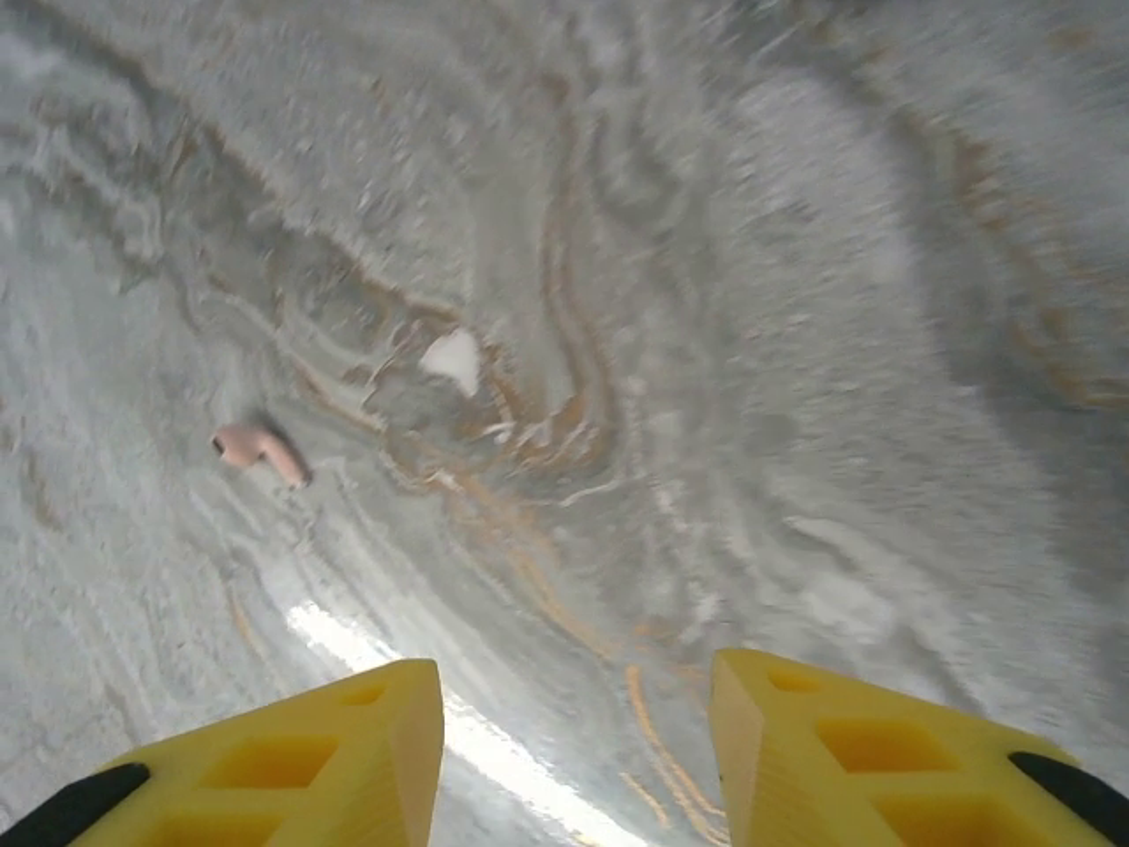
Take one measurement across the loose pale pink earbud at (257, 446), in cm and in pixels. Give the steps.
Real size ≈ 2.9 cm
Edges: (214, 432), (306, 463)
Size in the image = √((306 - 214)² + (463 - 432)²) = 97 px
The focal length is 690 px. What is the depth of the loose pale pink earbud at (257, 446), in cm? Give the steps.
Depth = focal length × real size / size in the image = 690 × 2.9 / 97 = 20.6 cm
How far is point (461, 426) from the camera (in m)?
0.211
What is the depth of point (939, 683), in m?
0.173
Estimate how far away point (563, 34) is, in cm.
21.4
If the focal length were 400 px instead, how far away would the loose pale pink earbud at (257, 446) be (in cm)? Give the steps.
Depth = focal length × real size / size in the image = 400 × 2.9 / 97 = 12.0 cm
